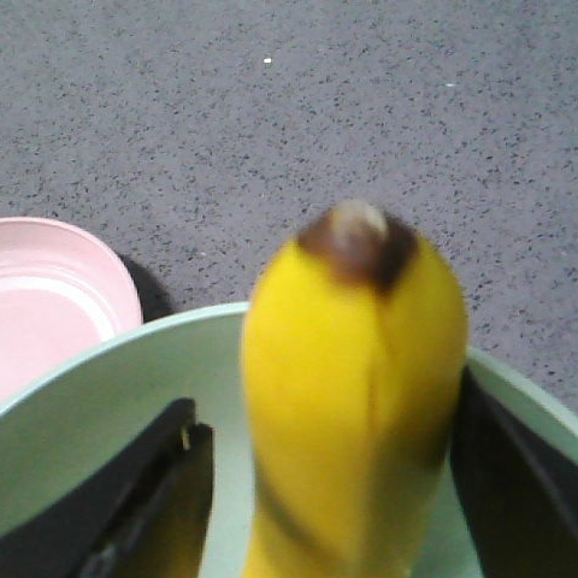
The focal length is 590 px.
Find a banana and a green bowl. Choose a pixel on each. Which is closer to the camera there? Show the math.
Banana: pixel (357, 324), depth ≈ 8.7 cm
Green bowl: pixel (68, 424), depth ≈ 17.0 cm
Compare the depths: 8.7 < 17.0
Closer: banana
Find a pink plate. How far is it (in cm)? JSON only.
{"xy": [33, 292], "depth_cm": 31.1}
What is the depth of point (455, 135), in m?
0.331
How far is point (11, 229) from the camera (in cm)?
31.3
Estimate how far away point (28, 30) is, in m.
0.493
